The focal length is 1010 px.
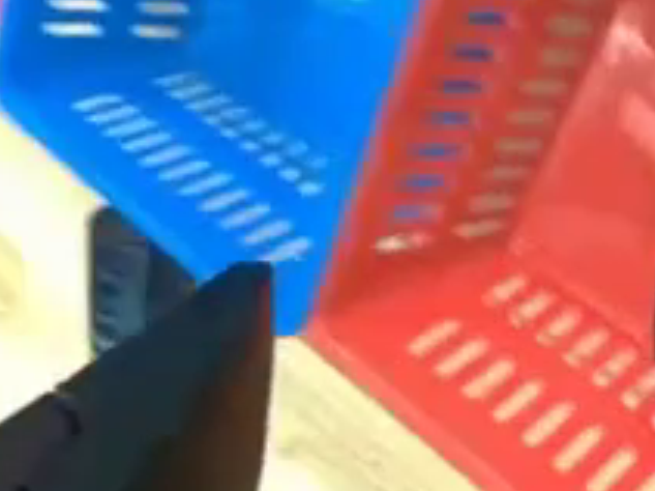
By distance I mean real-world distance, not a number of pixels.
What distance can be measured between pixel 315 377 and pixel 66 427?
21.3 cm

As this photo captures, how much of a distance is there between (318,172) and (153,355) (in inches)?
6.49

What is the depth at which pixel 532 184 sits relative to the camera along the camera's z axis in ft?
0.714

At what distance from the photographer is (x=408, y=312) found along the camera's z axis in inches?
8.06

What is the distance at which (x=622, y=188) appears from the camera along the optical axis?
8.21 inches

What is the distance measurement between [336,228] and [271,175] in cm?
5.4

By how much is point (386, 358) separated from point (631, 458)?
0.048 metres

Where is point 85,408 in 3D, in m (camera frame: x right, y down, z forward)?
(-0.017, 0.011, 0.074)

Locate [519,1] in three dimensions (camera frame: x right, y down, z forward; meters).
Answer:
(0.036, -0.045, 0.181)

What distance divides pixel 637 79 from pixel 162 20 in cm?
13.2

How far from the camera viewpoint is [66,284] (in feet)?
1.154

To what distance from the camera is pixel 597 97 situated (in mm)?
207

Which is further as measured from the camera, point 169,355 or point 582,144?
point 582,144

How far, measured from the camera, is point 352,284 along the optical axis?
0.197 metres

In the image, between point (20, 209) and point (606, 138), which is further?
point (20, 209)

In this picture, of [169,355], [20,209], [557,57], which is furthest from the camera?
[20,209]

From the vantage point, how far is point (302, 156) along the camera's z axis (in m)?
0.251

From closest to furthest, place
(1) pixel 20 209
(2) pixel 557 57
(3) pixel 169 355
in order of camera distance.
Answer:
(3) pixel 169 355 < (2) pixel 557 57 < (1) pixel 20 209

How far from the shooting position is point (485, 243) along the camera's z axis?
21.8 cm

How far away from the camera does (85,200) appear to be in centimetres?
33.7

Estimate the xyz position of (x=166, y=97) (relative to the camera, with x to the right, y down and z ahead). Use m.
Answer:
(-0.041, -0.038, 0.262)

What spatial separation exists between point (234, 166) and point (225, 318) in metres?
0.151
